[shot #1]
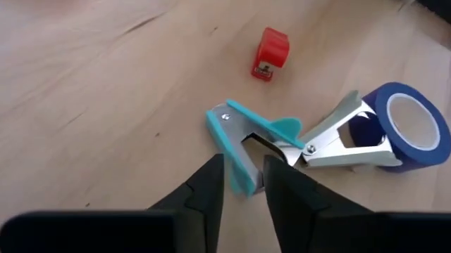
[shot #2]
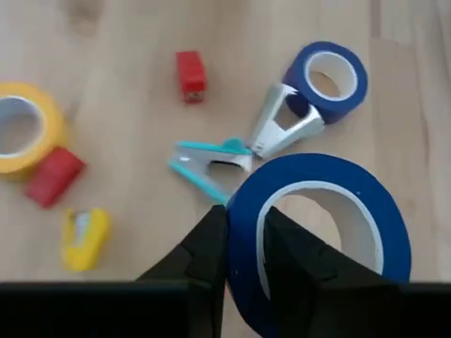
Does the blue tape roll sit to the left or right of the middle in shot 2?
Right.
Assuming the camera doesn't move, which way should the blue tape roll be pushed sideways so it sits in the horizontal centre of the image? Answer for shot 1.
Left.
